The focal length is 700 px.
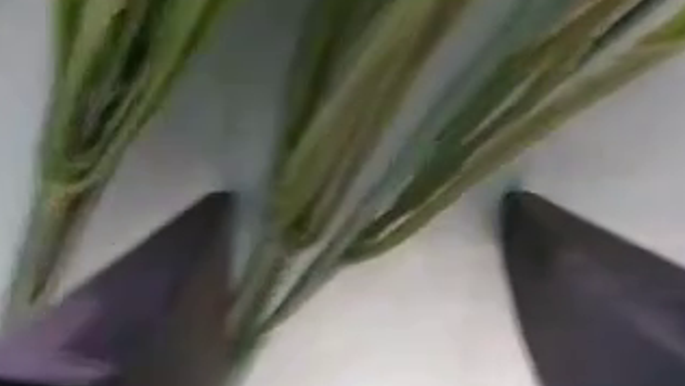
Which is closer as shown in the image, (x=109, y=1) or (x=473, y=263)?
(x=109, y=1)

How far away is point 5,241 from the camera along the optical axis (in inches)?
4.41

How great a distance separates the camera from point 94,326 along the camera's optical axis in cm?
6.6

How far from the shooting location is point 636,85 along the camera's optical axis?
0.097 m

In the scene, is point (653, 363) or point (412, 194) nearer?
point (653, 363)

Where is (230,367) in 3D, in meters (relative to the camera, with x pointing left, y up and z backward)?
(0.019, -0.029, -0.121)

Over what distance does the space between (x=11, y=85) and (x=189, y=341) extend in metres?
0.050

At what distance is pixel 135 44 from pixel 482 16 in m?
0.048

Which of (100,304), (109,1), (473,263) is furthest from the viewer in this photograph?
(473,263)

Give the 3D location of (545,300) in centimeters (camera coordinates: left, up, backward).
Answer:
(-2.6, -1.3, -9.3)

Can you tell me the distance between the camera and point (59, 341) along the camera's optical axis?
0.208 ft

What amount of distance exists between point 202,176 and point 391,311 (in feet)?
0.122

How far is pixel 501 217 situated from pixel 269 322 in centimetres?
4.0

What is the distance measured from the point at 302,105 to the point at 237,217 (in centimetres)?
2.0

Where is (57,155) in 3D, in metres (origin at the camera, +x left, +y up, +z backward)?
(0.041, 0.006, -0.101)

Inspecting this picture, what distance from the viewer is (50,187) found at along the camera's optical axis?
104 mm

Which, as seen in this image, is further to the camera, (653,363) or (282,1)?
(282,1)

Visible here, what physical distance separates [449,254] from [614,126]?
0.031 m

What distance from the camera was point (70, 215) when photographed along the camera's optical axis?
0.107m

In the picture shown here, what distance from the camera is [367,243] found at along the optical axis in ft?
0.354

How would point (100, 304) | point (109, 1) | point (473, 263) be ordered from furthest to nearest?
point (473, 263) > point (109, 1) > point (100, 304)

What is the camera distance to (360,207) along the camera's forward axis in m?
0.105

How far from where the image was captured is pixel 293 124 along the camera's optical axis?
100mm
